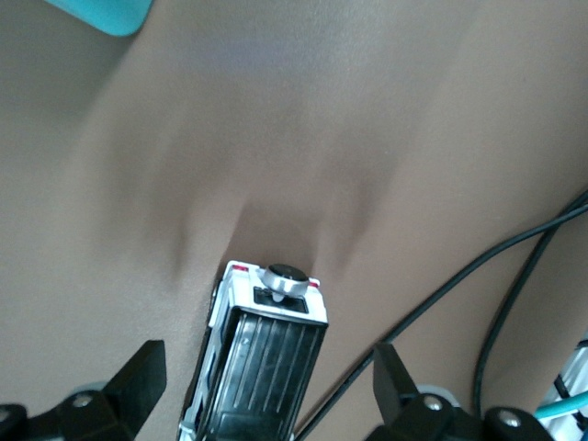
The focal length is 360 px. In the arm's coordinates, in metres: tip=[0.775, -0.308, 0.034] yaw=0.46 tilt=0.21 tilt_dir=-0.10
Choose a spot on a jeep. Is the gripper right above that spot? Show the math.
Jeep: pixel (267, 349)
Going straight down, the gripper lands at: (272, 351)
Offset right in the picture ≈ -0.002 m
Offset up in the picture ≈ 0.004 m
Picture right, in the arm's axes = (cos(yaw), sin(yaw)) = (cos(0.46), sin(0.46)) = (0.896, 0.444)
Picture up, in the arm's axes = (-sin(yaw), cos(yaw)) = (-0.444, 0.896)
Move = offset right × picture right + offset up × picture up = -0.002 × (0.896, 0.444) + 0.004 × (-0.444, 0.896) = (-0.004, 0.003) m
New position = tip + move = (0.775, -0.308) + (-0.004, 0.003) = (0.771, -0.305) m
Length of the move = √((-0.004)² + 0.003²) = 0.005 m
Lined up (within 0.02 m)? 0.005 < 0.02, so yes
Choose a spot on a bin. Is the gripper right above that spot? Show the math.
Bin: pixel (102, 14)
Going straight down, the gripper lands at: (272, 351)
Offset right in the picture ≈ -0.059 m
Offset up in the picture ≈ 0.142 m
Picture right, in the arm's axes = (cos(yaw), sin(yaw)) = (cos(0.46), sin(0.46)) = (0.896, 0.444)
Picture up, in the arm's axes = (-sin(yaw), cos(yaw)) = (-0.444, 0.896)
Move = offset right × picture right + offset up × picture up = -0.059 × (0.896, 0.444) + 0.142 × (-0.444, 0.896) = (-0.116, 0.101) m
New position = tip + move = (0.775, -0.308) + (-0.116, 0.101) = (0.659, -0.207) m
Length of the move = √((-0.116)² + 0.101²) = 0.154 m
Lined up (within 0.02 m)? 0.154 ≥ 0.02, so no
